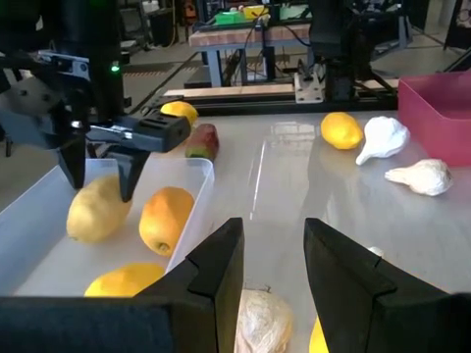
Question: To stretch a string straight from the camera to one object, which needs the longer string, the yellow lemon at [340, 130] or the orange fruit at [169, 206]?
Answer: the yellow lemon

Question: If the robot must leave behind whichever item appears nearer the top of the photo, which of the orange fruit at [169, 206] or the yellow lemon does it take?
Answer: the orange fruit

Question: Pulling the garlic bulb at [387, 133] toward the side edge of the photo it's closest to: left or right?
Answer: right

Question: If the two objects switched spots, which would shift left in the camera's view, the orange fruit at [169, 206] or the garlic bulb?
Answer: the garlic bulb

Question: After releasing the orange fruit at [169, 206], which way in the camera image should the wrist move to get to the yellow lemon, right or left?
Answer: right

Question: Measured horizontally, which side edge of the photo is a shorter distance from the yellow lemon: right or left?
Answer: right

